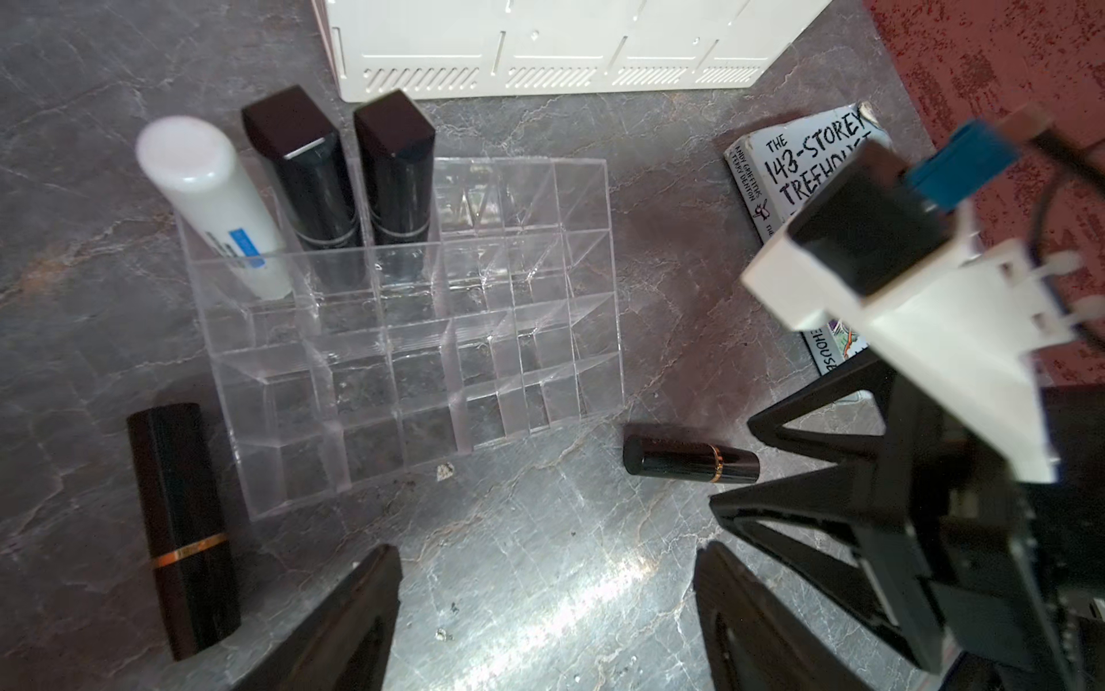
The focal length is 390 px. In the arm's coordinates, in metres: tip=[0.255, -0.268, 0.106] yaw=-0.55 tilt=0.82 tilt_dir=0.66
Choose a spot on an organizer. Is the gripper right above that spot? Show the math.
Organizer: pixel (427, 351)
Spot straight below the gripper: (475, 516)
Gap right in the image ≈ -0.028 m
Gap up in the image ≈ 0.072 m
Image right, in the arm's axes = (cos(yaw), sin(yaw)) = (cos(-0.55), sin(-0.55)) = (0.853, -0.523)
Image up, in the arm's axes = (-sin(yaw), cos(yaw)) = (0.523, 0.853)
Move = gap right × image right + gap up × image up = -0.028 × (0.853, -0.523) + 0.072 × (0.523, 0.853) = (0.014, 0.076) m
Target = tip + move = (0.255, -0.268) + (0.014, 0.076) = (0.269, -0.192) m
Length of the move = √(0.014² + 0.076²) = 0.077 m
Lined up (within 0.02 m)? 0.077 ≥ 0.02, so no
